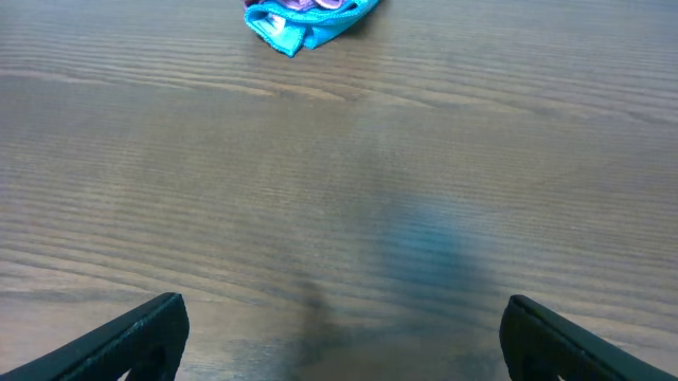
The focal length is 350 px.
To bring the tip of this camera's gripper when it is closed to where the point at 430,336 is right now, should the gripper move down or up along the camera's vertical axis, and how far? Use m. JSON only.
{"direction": "down", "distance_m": 0.046}

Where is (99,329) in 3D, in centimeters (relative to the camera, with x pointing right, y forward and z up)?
(-5.0, 7.0, -2.9)

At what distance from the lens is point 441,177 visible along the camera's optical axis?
0.249 meters

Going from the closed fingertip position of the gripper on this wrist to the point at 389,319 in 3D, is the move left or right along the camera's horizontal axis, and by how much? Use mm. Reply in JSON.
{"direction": "right", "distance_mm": 28}

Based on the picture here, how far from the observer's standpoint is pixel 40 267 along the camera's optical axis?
8.36 inches

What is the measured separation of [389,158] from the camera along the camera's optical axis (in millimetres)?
260

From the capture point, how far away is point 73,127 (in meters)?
0.282

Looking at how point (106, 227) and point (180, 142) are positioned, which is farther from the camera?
point (180, 142)

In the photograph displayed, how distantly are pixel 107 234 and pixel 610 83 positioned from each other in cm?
42.7

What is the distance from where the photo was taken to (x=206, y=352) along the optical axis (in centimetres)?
18.4

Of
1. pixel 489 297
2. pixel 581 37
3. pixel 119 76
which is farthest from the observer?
pixel 581 37

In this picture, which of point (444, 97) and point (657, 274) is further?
point (444, 97)

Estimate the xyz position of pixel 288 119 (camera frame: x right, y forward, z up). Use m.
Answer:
(-0.043, 0.285, 0.060)

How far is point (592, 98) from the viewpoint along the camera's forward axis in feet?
0.970

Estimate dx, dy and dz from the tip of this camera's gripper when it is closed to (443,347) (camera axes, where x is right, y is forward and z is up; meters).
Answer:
(0.056, 0.089, -0.051)

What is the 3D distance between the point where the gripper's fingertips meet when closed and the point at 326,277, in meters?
0.114

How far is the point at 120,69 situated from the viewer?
32.6 centimetres

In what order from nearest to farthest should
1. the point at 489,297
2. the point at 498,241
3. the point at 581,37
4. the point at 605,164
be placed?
the point at 489,297 < the point at 498,241 < the point at 605,164 < the point at 581,37

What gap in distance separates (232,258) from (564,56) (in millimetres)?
353

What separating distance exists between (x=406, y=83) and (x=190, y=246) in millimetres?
224

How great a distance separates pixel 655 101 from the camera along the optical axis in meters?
0.294

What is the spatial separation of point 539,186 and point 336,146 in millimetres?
150

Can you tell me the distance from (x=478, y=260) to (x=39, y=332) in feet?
0.842

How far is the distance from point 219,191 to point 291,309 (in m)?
0.101

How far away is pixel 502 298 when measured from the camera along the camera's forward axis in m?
0.199

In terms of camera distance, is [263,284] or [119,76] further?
[119,76]

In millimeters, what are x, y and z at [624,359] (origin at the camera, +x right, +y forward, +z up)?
(51, 61, -30)
